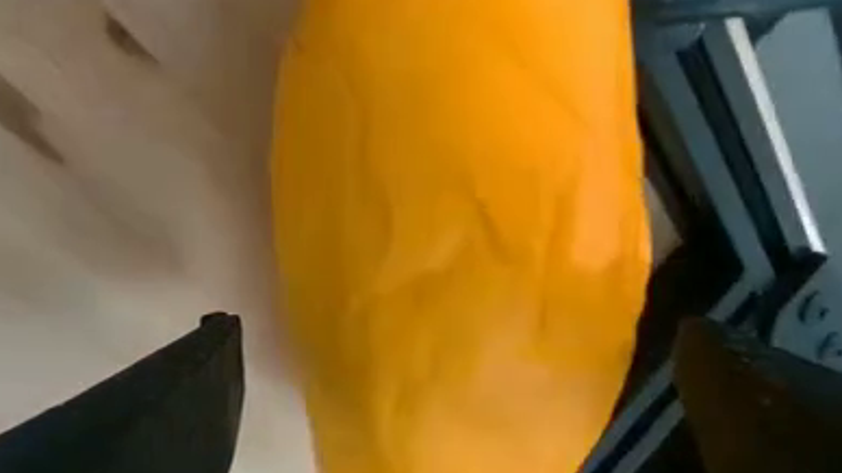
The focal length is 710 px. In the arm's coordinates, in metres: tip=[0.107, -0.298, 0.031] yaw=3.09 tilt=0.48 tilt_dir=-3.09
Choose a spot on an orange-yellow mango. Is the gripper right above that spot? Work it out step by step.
Orange-yellow mango: pixel (454, 198)
Where the gripper would land: (473, 343)
Gap right in the image ≈ -0.008 m
Gap up in the image ≈ 0.026 m
Image right, in the arm's axes = (cos(yaw), sin(yaw)) = (cos(3.09), sin(3.09)) = (-0.999, 0.052)
Image up, in the arm's axes = (-sin(yaw), cos(yaw)) = (-0.052, -0.999)
Move = gap right × image right + gap up × image up = -0.008 × (-0.999, 0.052) + 0.026 × (-0.052, -0.999) = (0.007, -0.026) m
New position = tip + move = (0.107, -0.298) + (0.007, -0.026) = (0.114, -0.324) m
Length of the move = √(0.007² + (-0.026)²) = 0.027 m
Lined up (within 0.02 m)? 0.027 ≥ 0.02, so no
